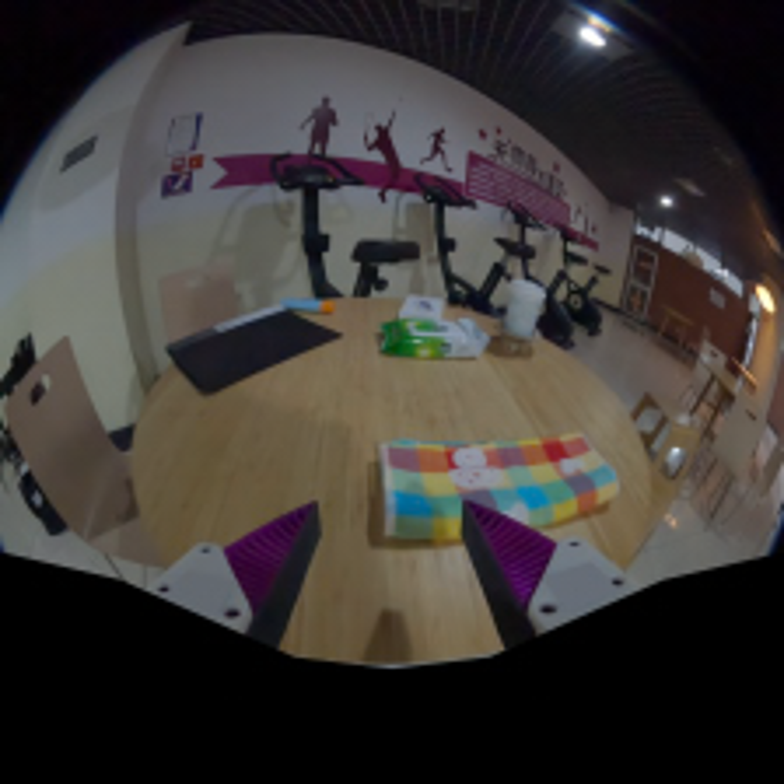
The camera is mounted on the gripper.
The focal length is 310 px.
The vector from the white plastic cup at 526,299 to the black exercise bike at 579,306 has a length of 167.7 inches.
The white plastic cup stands 5.8 inches high.
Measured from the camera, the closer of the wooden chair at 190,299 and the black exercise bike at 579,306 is the wooden chair.
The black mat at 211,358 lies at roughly 19.5 inches from the camera.
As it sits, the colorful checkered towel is 1.1 inches tall.
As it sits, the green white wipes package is 1.6 inches tall.
